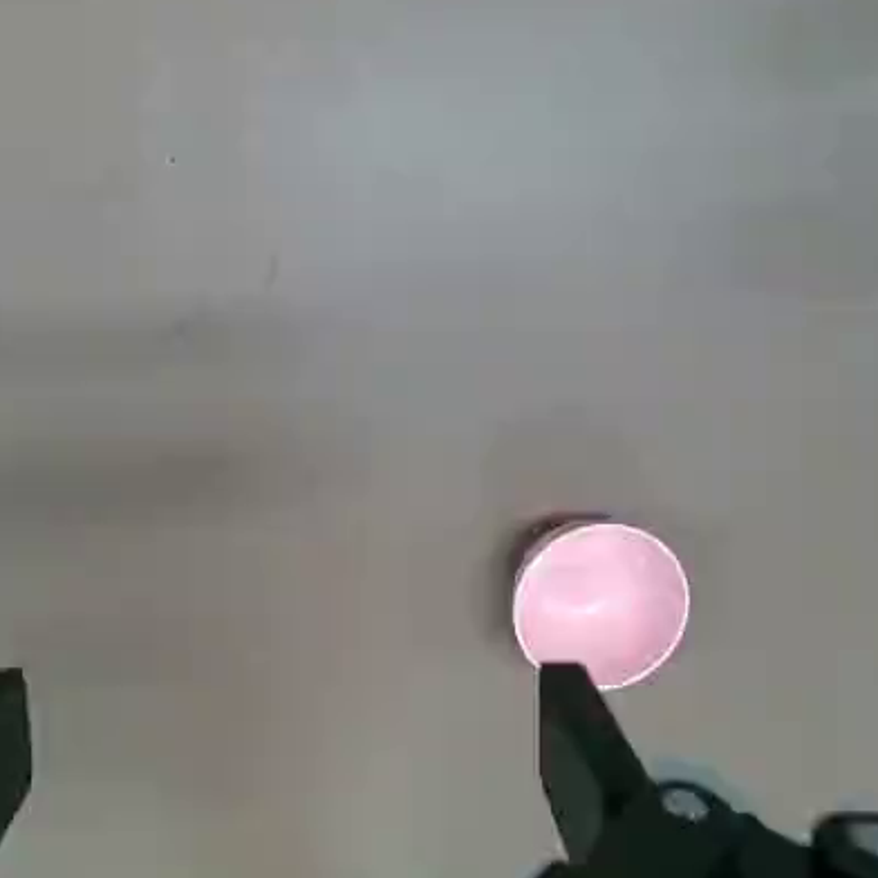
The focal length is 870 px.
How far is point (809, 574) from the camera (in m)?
0.62
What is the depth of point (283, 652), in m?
0.62
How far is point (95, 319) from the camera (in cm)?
58.3
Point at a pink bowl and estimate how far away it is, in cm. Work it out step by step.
Pixel: (601, 587)
Edges: (520, 572), (682, 632)
Size in pixels = √((682 − 520)² + (632 − 572)²) = 173 px
Actual size ≈ 11.6 cm
Depth = focal length × actual size ÷ size in pixels = 870 × 11.6 ÷ 173 = 58.3 cm
